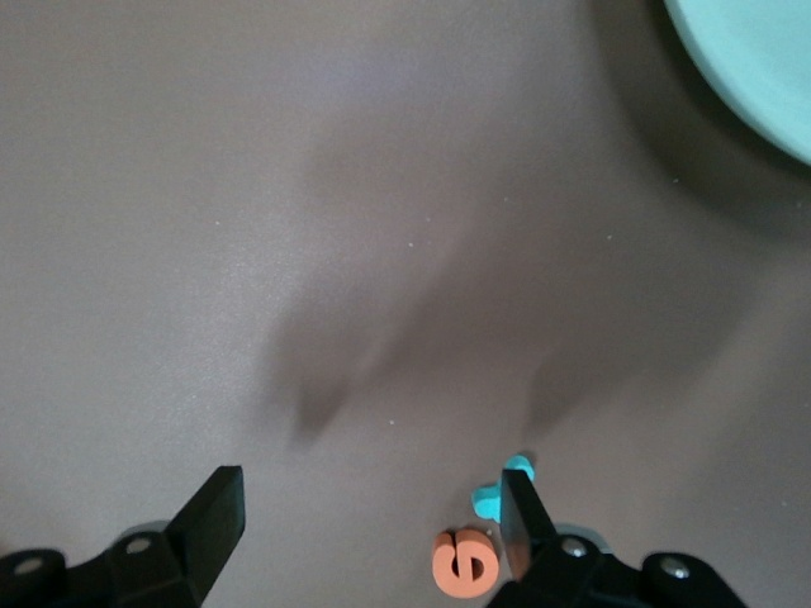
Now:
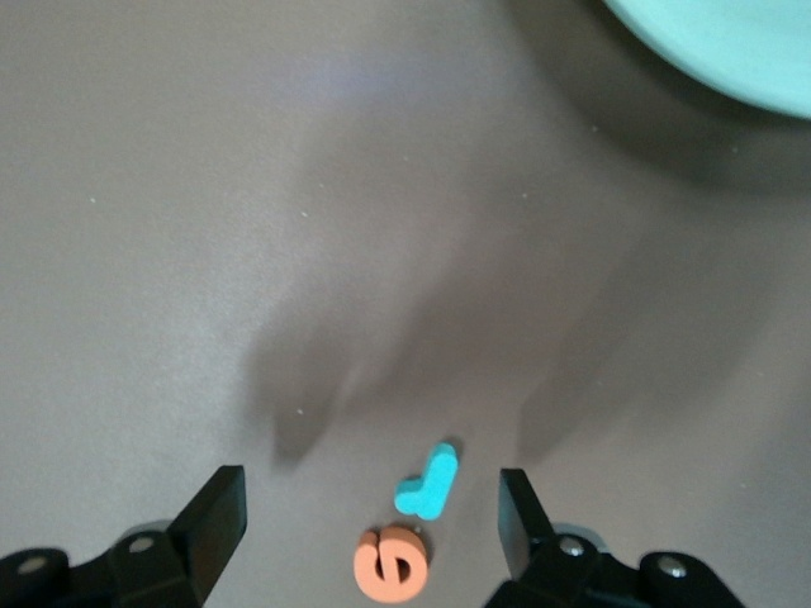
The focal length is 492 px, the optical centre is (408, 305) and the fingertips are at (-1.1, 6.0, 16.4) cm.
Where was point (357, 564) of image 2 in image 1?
[436, 563]
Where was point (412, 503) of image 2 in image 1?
[491, 509]
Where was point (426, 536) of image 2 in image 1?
[495, 538]
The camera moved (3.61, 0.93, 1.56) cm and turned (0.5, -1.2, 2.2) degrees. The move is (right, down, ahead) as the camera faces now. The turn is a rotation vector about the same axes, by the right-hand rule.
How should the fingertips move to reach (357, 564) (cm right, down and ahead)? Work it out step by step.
In image 1: (436, 563)
Lens distortion: small
Corrected for the turn = (436, 563) rotated by (-0.5, 1.2, -2.2) degrees = (457, 567)
Shift in x = 457 - 357 = 100 px
Pixels from centre = 457 - 408 = 49 px
Depth = (focal length × move right - pixels from centre × move ahead) / shift = (492 × 3.61 - 49 × 1.56) / 100 = (1776.12 - 76.44) / 100 = 1699.68 / 100 = 17.0 cm
Right of the camera = (x - centre x) × depth / focal length = (357 - 408) × 17.0 / 492 = -1.8 cm
Down from the camera = (y - centre y) × depth / focal length = (564 - 305) × 17.0 / 492 = 8.9 cm
Offset = (right, down, depth) - fingertips = (-1.8, 8.9, 17.0) - (-1.1, 6.0, 16.4) = (-0.7, 2.9, 0.6) cm
Between the fingers? no
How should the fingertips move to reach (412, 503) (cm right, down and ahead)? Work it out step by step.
In image 1: (491, 509)
Lens distortion: small
Corrected for the turn = (491, 509) rotated by (-0.5, 1.2, -2.2) degrees = (510, 511)
Shift in x = 510 - 412 = 98 px
Pixels from centre = 510 - 408 = 102 px
Depth = (focal length × move right - pixels from centre × move ahead) / shift = (492 × 3.61 - 102 × 1.56) / 98 = (1776.12 - 159.12) / 98 = 1617 / 98 = 16.5 cm
Right of the camera = (x - centre x) × depth / focal length = (412 - 408) × 16.5 / 492 = 0.1 cm
Down from the camera = (y - centre y) × depth / focal length = (503 - 305) × 16.5 / 492 = 6.6 cm
Offset = (right, down, depth) - fingertips = (0.1, 6.6, 16.5) - (-1.1, 6.0, 16.4) = (1.2, 0.6, 0.1) cm
Between the fingers? yes
